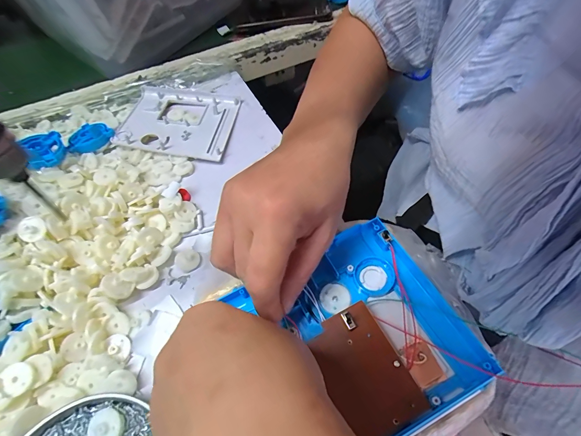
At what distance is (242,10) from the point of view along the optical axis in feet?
1.868

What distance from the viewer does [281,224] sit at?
167 millimetres

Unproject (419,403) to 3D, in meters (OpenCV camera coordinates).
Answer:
(0.079, 0.113, 0.187)

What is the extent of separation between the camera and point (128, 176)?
35.2 cm

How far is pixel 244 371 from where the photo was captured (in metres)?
0.110

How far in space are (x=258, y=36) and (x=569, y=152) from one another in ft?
1.573

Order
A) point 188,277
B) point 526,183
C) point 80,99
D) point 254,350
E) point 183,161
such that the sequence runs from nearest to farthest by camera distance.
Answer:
point 254,350 → point 526,183 → point 188,277 → point 183,161 → point 80,99

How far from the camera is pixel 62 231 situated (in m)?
0.292

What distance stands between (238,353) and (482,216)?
18.7 cm

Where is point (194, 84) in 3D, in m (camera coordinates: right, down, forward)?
(-0.142, -0.198, 0.456)

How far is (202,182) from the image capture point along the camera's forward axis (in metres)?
0.360

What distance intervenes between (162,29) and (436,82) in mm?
462

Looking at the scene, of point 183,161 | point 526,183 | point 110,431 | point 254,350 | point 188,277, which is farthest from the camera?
point 183,161

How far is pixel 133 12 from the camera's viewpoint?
0.451m

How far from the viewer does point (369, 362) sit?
205 mm

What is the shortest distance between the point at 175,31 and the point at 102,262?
1.373ft

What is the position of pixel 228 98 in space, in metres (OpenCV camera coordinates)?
(-0.087, -0.167, 0.429)

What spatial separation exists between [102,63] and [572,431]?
70.0 centimetres

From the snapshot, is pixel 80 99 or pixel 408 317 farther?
pixel 80 99

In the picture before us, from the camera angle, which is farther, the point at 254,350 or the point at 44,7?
the point at 44,7

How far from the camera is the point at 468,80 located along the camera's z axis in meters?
0.207

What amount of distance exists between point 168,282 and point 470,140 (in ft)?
0.896

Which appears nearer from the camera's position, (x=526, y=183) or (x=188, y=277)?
(x=526, y=183)
